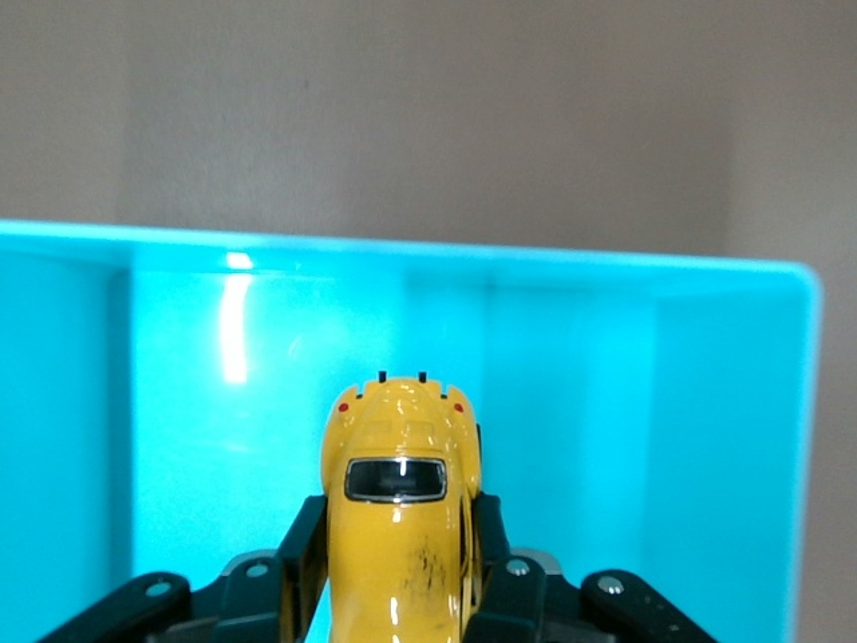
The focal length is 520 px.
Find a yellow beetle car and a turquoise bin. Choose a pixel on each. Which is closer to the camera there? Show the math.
Yellow beetle car: pixel (399, 452), depth ≈ 13.0 cm
Turquoise bin: pixel (177, 365), depth ≈ 25.9 cm
Depths: 13.0 < 25.9
Answer: yellow beetle car
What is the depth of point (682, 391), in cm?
28.4
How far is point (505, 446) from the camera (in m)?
0.288
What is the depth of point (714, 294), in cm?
25.7
